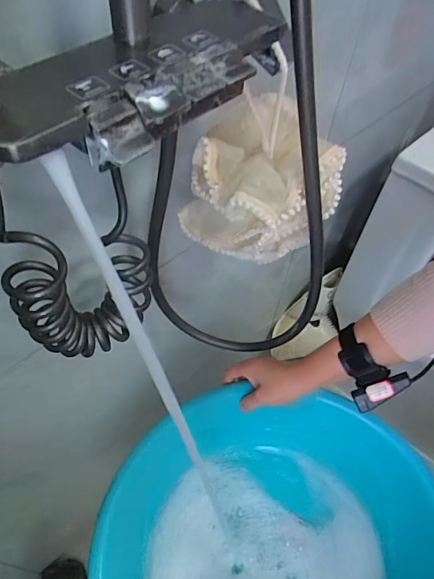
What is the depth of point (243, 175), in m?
0.37
